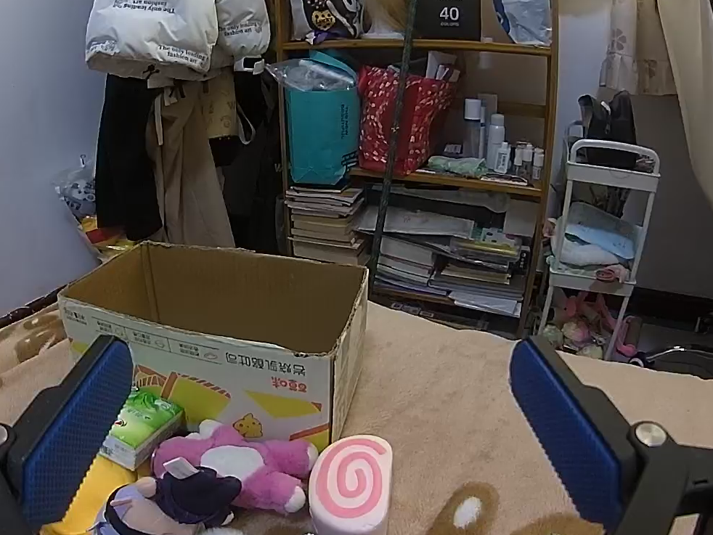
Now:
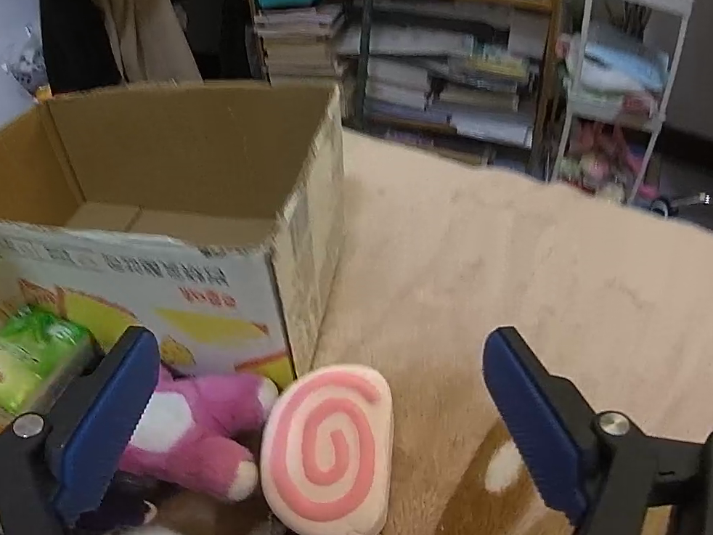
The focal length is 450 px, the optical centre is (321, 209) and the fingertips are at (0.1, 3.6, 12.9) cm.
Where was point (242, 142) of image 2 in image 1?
[298, 298]
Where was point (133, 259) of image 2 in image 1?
[247, 356]
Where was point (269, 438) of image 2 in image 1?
[315, 472]
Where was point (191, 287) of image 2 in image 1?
[280, 377]
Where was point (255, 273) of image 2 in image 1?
[323, 369]
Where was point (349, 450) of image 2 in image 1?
[367, 480]
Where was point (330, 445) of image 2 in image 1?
[355, 476]
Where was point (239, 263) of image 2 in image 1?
[315, 362]
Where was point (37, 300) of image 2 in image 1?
[145, 381]
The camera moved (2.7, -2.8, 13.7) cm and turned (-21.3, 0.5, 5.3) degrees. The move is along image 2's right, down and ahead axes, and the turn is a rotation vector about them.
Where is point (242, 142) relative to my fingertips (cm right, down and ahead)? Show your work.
Match in image 1: (298, 298)
Lens distortion: small
With the camera's turn undone = (298, 298) rotated by (21.3, -0.5, -5.3) degrees = (295, 131)
Parallax in x = 295 - 242 = 53 px
Pixels from centre = 295 - 321 = -26 px
Depth = (focal length * move right - pixels from centre * move ahead) / parallax = (450 * 2.7 - (-26) * 13.7) / 53 = (1215 - (-356.2)) / 53 = 1571.2 / 53 = 29.6 cm
Right of the camera = (x - centre x) * depth / focal length = (242 - 321) * 29.6 / 450 = -5.2 cm
Down from the camera = (y - centre y) * depth / focal length = (142 - 209) * 29.6 / 450 = -4.4 cm
From the fingertips = (right, down, depth) - fingertips = (-5.2, -4.4, 29.6) - (0.1, 3.6, 12.9) = (-5.3, -8.0, 16.7) cm
Between the fingers? no
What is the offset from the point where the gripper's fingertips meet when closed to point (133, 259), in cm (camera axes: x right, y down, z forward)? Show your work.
Match in image 1: (247, 356)
Lens distortion: too large to triangulate
Estimated depth ~ 17.0 cm
Right of the camera ~ -7.6 cm
Down from the camera ~ 2.0 cm
From the fingertips = (right, down, depth) - fingertips = (-7.6, 2.0, 17.0) - (0.1, 3.6, 12.9) = (-7.7, -1.6, 4.1) cm
Between the fingers? no
